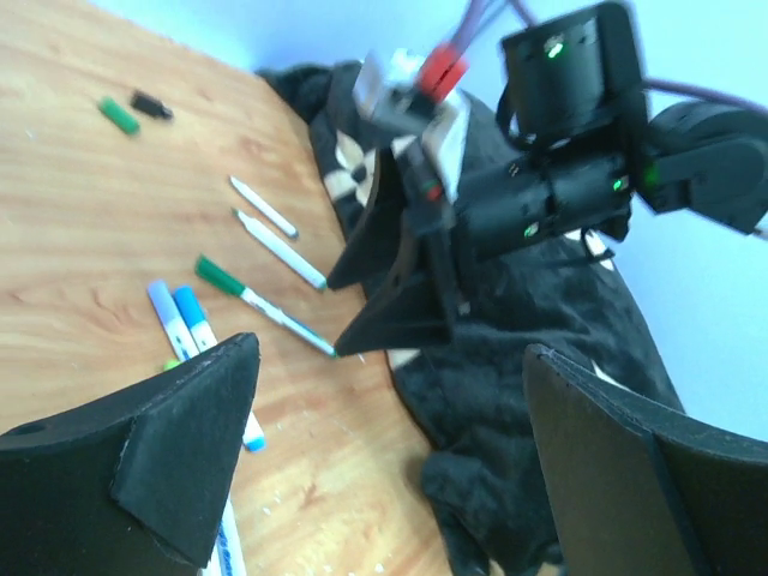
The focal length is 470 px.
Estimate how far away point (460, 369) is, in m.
0.432
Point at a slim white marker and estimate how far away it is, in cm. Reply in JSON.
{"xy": [246, 192], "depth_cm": 45.2}
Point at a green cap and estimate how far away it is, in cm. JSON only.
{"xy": [207, 269], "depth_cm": 35.3}
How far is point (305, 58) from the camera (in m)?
0.693
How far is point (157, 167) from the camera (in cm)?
38.6
